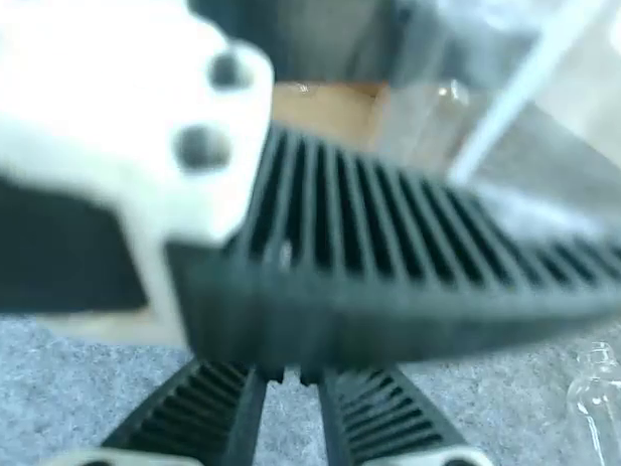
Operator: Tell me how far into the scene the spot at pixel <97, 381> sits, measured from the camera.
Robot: 19.8 cm
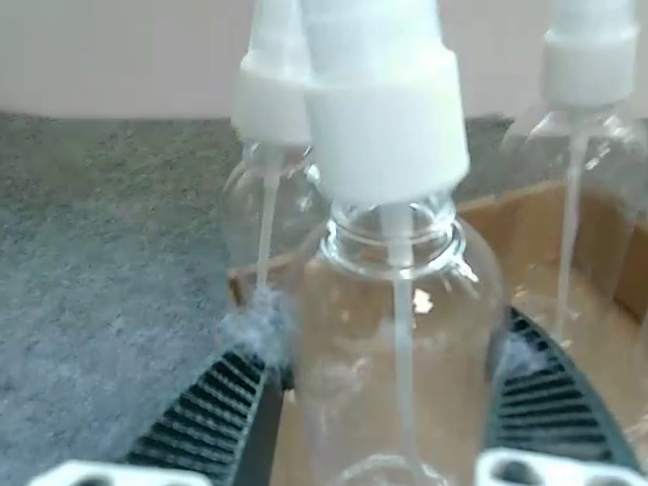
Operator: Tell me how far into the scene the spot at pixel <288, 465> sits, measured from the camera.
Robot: 17.8 cm
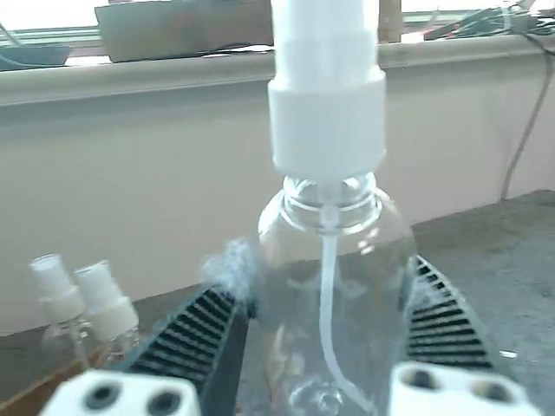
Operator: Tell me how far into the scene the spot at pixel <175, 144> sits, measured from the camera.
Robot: 45.3 cm
